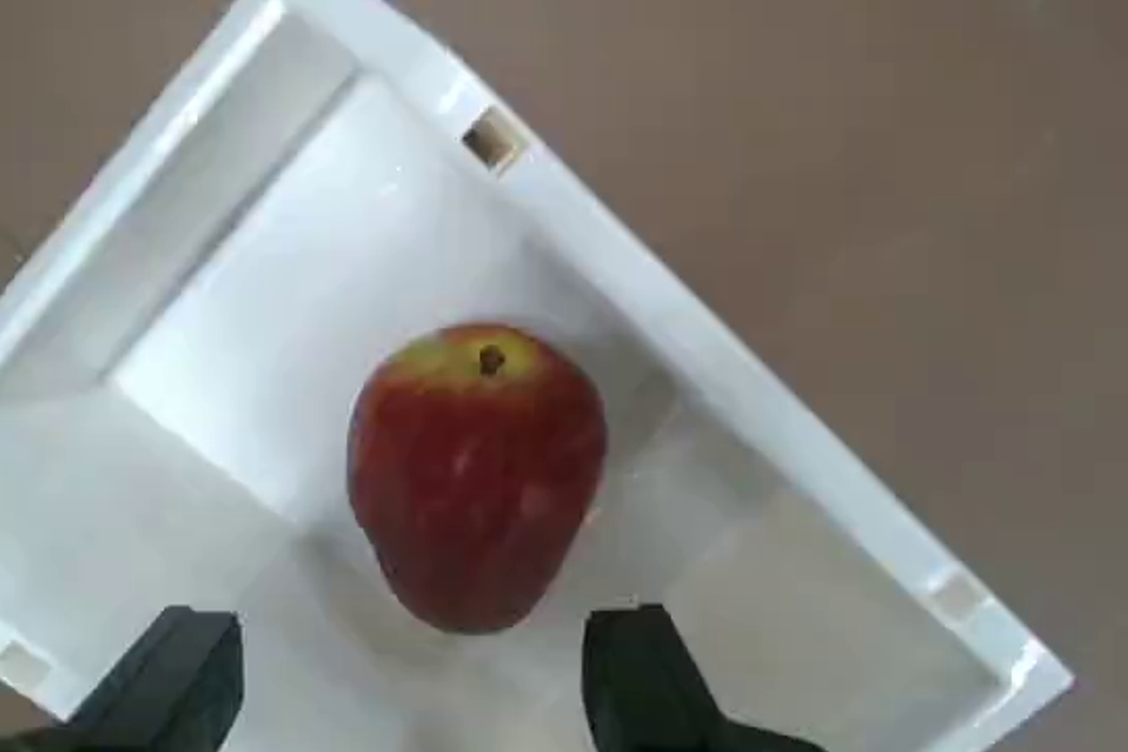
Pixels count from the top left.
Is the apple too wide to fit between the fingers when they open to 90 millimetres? no
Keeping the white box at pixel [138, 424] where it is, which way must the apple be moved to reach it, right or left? left
